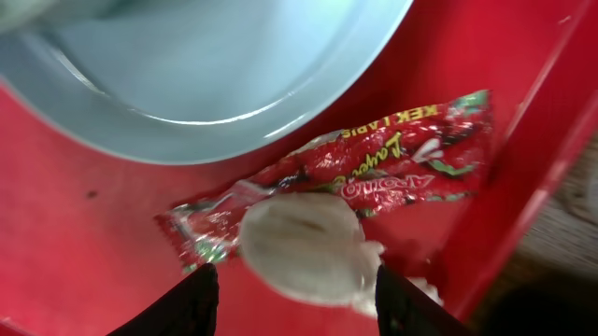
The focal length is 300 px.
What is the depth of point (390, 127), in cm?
11.6
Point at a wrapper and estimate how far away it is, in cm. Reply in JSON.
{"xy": [395, 162], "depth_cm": 11.8}
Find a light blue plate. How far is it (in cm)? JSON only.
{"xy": [177, 83], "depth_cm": 12.9}
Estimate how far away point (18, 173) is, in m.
0.157
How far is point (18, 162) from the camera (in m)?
0.155
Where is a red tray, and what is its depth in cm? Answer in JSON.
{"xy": [90, 266], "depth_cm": 16.3}
